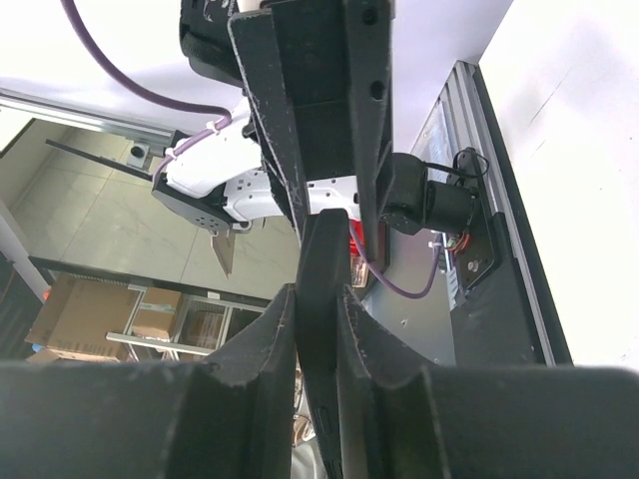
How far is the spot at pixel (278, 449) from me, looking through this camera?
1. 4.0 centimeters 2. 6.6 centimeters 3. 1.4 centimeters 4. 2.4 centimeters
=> 2.
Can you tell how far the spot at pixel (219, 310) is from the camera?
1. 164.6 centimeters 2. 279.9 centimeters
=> 2.
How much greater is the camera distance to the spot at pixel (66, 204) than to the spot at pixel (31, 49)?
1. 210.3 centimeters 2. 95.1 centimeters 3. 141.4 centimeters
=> 1.
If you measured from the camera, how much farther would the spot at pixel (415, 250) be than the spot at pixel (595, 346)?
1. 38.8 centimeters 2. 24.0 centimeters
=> 1.
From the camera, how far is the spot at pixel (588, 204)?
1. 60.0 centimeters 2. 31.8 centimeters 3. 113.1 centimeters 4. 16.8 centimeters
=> 2.
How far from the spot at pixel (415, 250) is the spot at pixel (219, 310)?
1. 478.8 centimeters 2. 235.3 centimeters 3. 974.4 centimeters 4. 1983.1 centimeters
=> 2.
